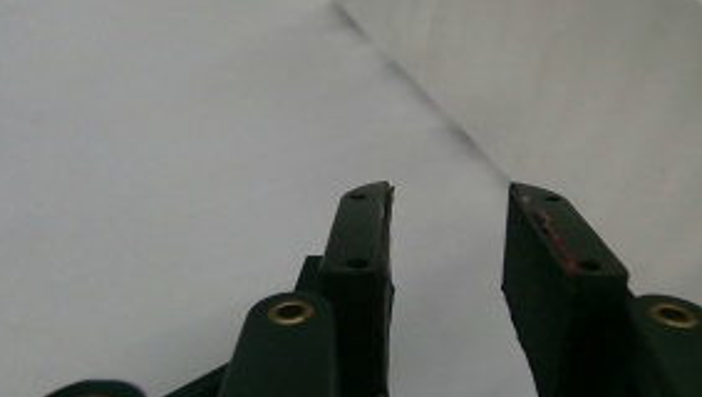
(1) Depth-wise, which is further back, the box at column 643, row 88 or the spot at column 641, row 274?
[A] the spot at column 641, row 274 [B] the box at column 643, row 88
Solution: A
(2) Next: the spot at column 73, row 162 or the spot at column 554, row 107, which is closer to the camera?
[A] the spot at column 554, row 107 [B] the spot at column 73, row 162
Solution: A
(3) does the camera sit more than 9 cm from the spot at column 21, row 301
[A] Yes [B] No
Solution: A
